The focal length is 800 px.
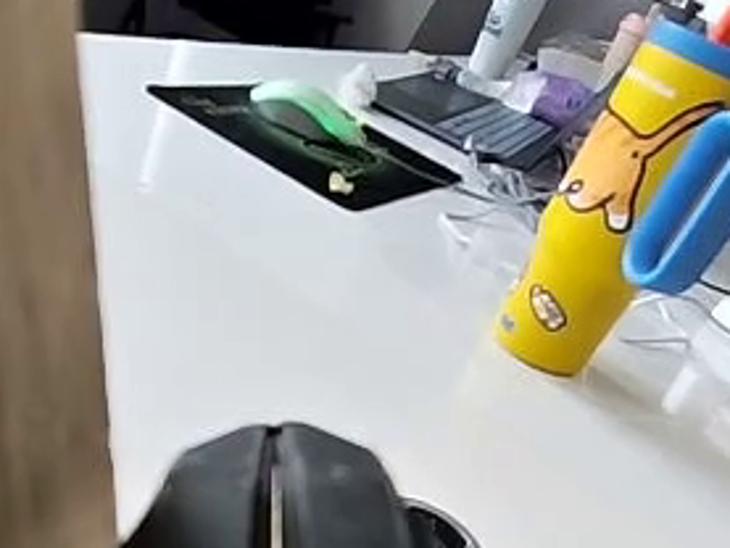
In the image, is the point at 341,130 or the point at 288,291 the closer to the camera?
the point at 288,291

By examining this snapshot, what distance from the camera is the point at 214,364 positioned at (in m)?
0.352

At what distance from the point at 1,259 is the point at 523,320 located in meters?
0.432

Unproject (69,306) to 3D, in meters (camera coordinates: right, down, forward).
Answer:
(-0.031, 0.003, 0.081)

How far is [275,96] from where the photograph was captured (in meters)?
0.709

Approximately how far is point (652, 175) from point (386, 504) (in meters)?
0.398

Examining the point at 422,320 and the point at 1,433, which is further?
the point at 422,320

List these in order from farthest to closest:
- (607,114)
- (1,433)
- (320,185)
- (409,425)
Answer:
(320,185) > (607,114) > (409,425) > (1,433)

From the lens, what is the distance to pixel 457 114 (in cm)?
96.6

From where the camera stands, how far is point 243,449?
3.61 inches

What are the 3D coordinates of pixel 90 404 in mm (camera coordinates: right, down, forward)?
(-31, 14, 87)

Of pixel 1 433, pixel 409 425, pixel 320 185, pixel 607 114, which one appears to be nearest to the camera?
pixel 1 433

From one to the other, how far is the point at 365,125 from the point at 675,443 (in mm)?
451

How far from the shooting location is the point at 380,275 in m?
0.515

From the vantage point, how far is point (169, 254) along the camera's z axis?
427 mm

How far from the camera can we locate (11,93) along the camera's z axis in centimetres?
6.8

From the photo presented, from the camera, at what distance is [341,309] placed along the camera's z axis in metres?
0.451

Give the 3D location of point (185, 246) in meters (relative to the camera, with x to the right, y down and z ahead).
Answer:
(-0.099, -0.016, 0.443)

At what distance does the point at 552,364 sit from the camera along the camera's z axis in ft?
1.575

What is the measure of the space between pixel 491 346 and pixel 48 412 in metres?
0.423

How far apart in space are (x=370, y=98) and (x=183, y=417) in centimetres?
60.1

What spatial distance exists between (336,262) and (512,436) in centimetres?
16.2

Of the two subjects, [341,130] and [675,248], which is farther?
[341,130]
